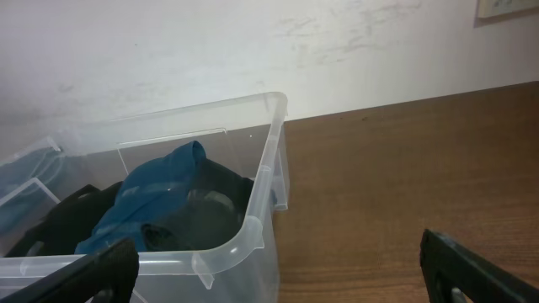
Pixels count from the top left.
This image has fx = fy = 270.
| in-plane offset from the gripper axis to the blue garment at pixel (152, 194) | 6 inches to the left, then 5 inches down |
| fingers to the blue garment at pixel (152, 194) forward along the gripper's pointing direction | 8 inches |
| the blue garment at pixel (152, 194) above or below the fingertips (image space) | above |
